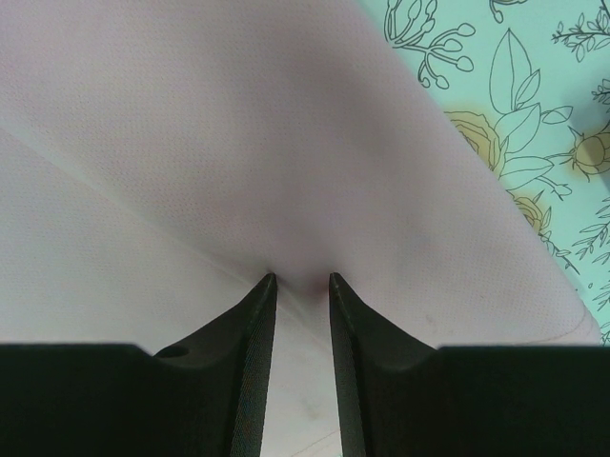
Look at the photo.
### What depth would a depth sensor at the camera report for the surface at (430,141)?
Roughly 12.8 centimeters from the viewpoint.

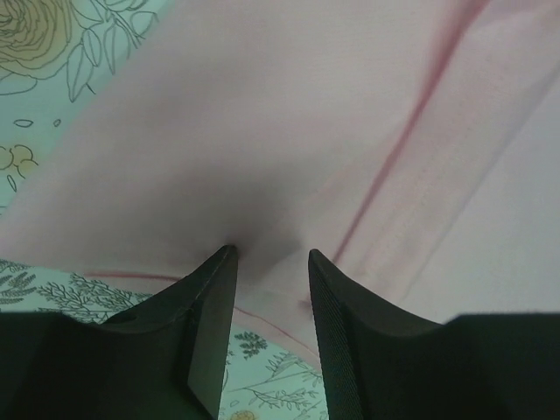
### What depth would a depth sensor at the camera report for the surface at (353,205)?
Roughly 15.8 centimeters from the viewpoint.

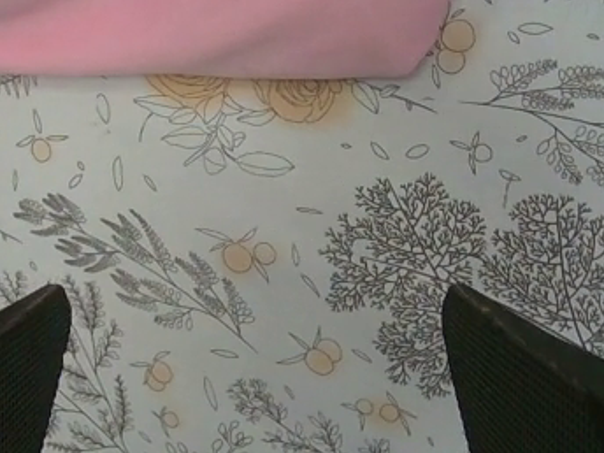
### What depth would a depth sensor at the camera report for the surface at (360,60)?
Roughly 21.3 centimeters from the viewpoint.

